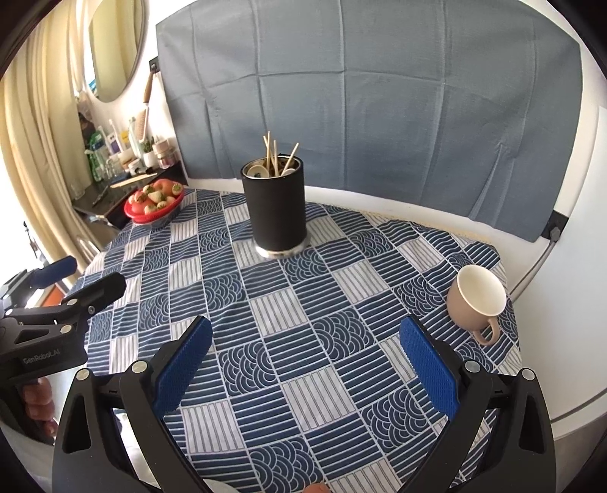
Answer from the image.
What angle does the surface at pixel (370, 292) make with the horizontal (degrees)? 0
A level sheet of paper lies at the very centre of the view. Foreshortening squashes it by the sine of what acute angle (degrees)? 43
